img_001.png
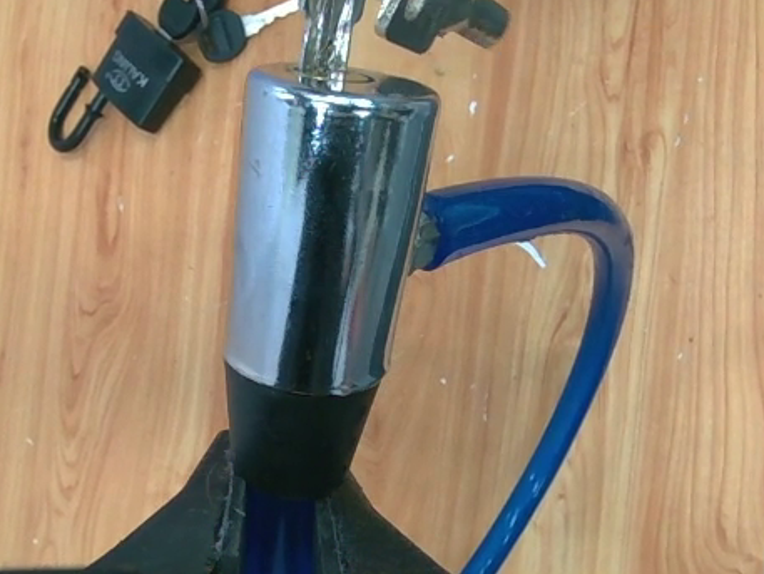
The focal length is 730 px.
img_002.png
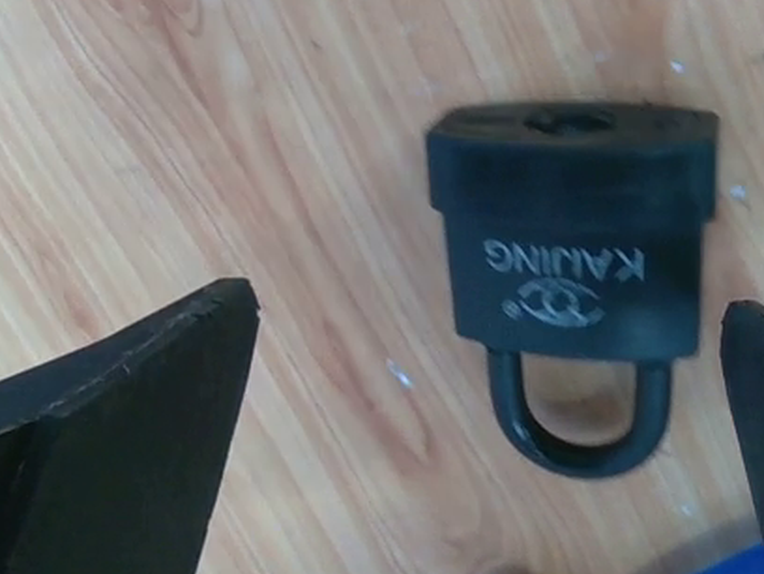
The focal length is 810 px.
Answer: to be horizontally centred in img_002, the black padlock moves left.
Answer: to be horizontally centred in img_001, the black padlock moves right.
